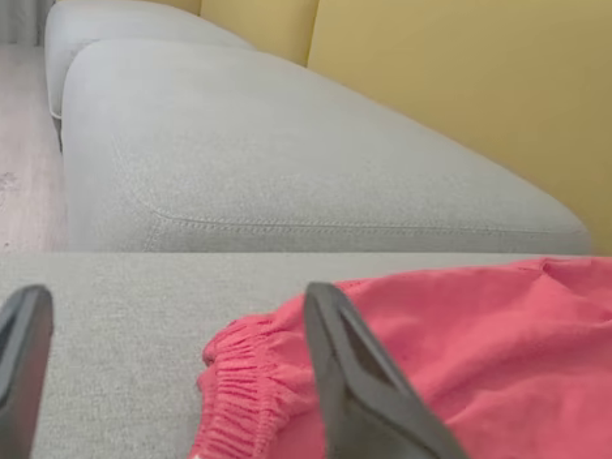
**Question:** What depth would a depth sensor at the camera report for the spot at column 141, row 288? Don't use digits.
**Answer:** thirty-six centimetres

**Question:** The spot at column 457, row 64 from the spot at column 141, row 288, distance? Don't use digits.
**Answer:** eighty-nine centimetres

**Question:** Give the depth of the spot at column 607, row 24 relative to the camera. Don't use digits.
**Answer:** eighty-seven centimetres

**Question:** closer one? the spot at column 26, row 63 / the spot at column 363, row 131
**Answer:** the spot at column 363, row 131

